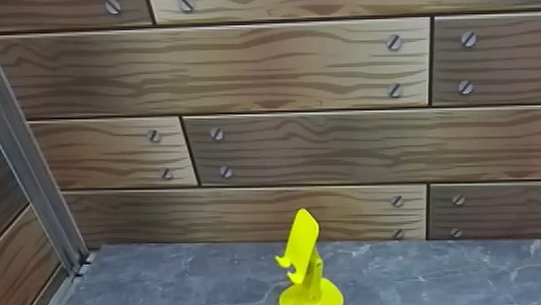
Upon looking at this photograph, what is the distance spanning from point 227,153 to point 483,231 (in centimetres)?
41.4

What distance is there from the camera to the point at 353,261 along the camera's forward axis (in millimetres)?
824

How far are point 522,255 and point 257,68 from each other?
0.48 metres

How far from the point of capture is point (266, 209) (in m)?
0.88

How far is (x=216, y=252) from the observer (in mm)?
903

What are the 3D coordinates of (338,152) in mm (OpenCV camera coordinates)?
(100, 0, 792)

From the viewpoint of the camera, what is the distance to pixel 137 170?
0.88 meters

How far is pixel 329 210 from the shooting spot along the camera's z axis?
865 millimetres

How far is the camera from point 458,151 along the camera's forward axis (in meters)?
0.75

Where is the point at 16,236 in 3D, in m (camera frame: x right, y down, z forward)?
(-0.374, 0.128, 0.874)

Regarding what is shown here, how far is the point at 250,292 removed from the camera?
0.81 meters

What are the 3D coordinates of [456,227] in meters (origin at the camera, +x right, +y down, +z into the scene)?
(0.294, 0.117, 0.823)

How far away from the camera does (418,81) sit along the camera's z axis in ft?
2.34

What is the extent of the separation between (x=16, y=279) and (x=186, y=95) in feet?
1.26

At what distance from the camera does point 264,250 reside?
2.928 feet
